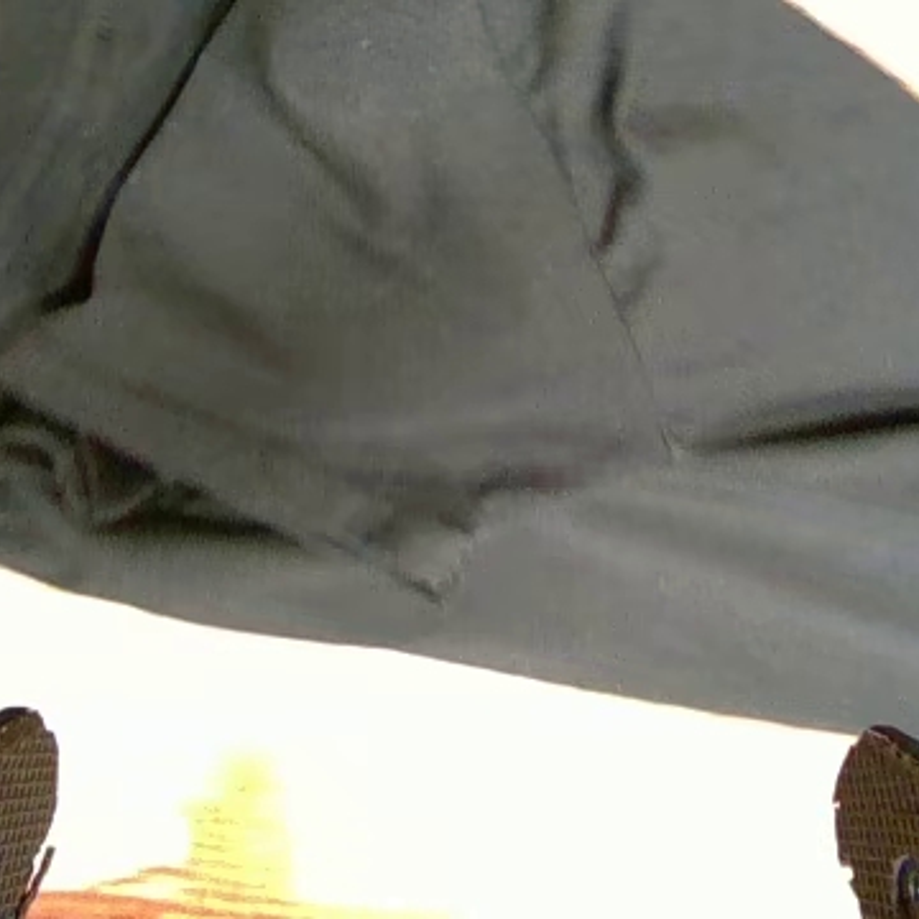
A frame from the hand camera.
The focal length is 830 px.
Q: From the wrist camera view, how far is the black cloth at pixel (x=504, y=335) from the fingertips?
A: Approximately 0.179 m
